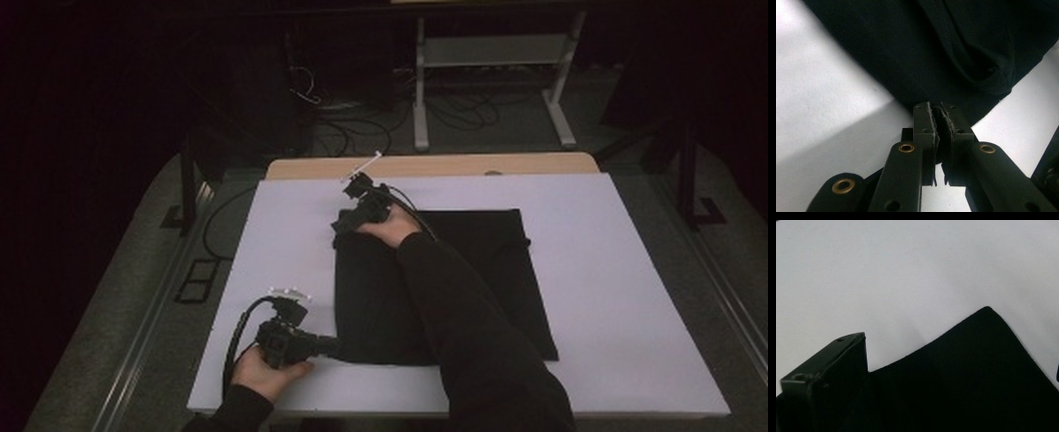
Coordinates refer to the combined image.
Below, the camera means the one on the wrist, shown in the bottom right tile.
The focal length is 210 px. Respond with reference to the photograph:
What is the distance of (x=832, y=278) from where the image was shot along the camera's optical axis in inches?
6.84

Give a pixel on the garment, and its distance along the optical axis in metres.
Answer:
[983, 368], 0.115 metres

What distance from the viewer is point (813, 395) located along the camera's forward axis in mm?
59

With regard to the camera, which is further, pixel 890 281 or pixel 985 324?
pixel 890 281

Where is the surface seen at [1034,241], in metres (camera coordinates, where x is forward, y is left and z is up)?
(0.148, -0.089, 0.065)

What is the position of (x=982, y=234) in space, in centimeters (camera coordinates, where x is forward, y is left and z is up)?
(16.2, -5.2, 7.4)

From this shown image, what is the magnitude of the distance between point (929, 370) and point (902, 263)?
8.9 centimetres

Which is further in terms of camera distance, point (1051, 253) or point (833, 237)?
point (833, 237)

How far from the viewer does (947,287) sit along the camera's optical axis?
14.7 centimetres

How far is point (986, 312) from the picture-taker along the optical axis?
128 millimetres

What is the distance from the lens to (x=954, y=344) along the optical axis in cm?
12.5

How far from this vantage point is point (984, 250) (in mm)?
154

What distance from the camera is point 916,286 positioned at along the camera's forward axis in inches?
6.02

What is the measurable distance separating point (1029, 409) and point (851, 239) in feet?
0.620

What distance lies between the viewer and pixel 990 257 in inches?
5.92

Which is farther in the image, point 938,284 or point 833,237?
point 833,237

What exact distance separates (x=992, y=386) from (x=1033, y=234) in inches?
4.83

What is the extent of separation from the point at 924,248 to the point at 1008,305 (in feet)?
0.267
